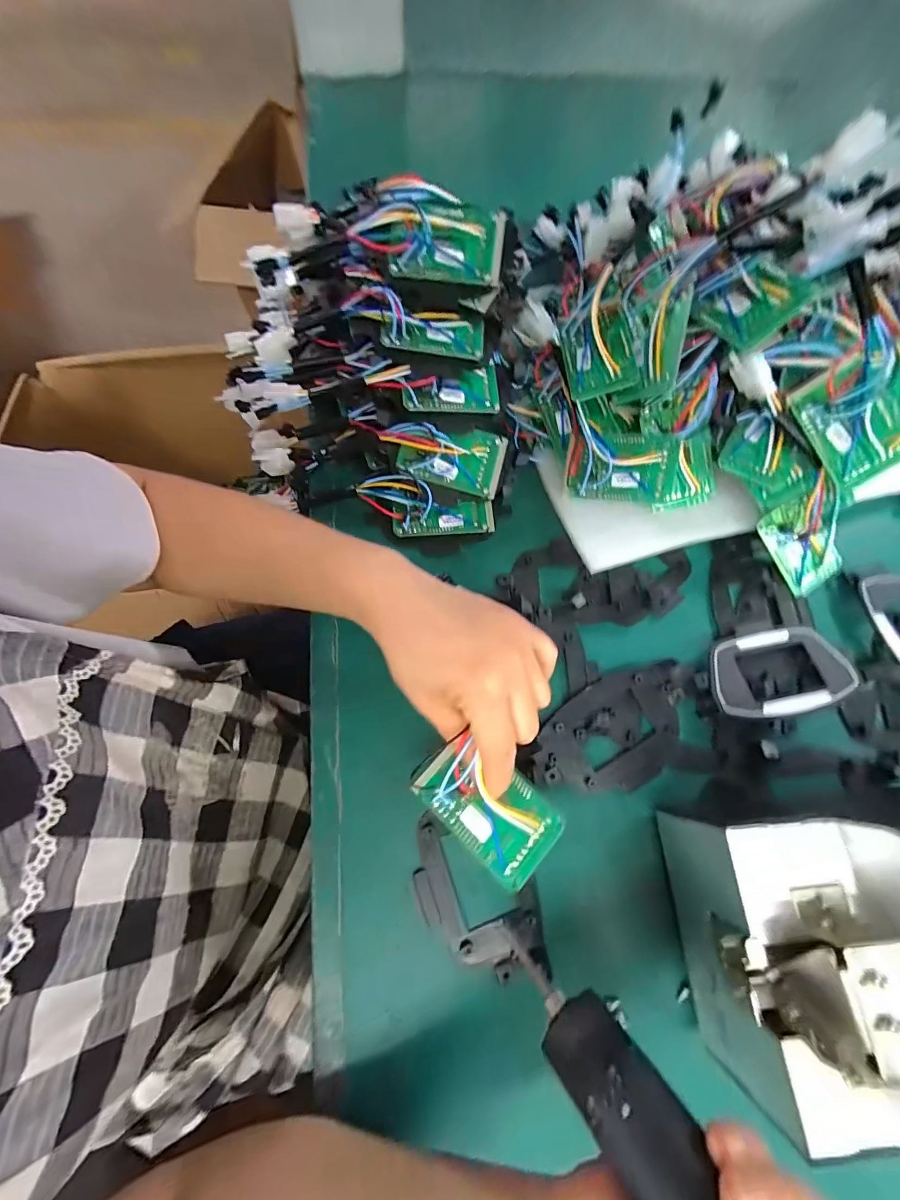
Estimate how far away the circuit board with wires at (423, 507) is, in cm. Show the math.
Opposite edges: (370, 506), (492, 503)
Actual size ≈ 9.7 cm
Size in pixels = √((492 - 370)² + (506 - 503)²) = 122 px
Focal length ≈ 430 px
Depth = focal length × actual size / size in pixels = 430 × 9.7 / 122 = 34.2 cm
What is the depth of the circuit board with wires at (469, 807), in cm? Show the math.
Opposite edges: (433, 755), (541, 863)
Actual size ≈ 8.7 cm
Size in pixels = √((541 - 433)² + (863 - 755)²) = 153 px
Depth = focal length × actual size / size in pixels = 430 × 8.7 / 153 = 24.5 cm
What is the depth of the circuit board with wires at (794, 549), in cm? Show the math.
Opposite edges: (779, 507), (823, 584)
Actual size ≈ 7.0 cm
Size in pixels = √((823 - 779)² + (584 - 507)²) = 89 px
Depth = focal length × actual size / size in pixels = 430 × 7.0 / 89 = 33.8 cm
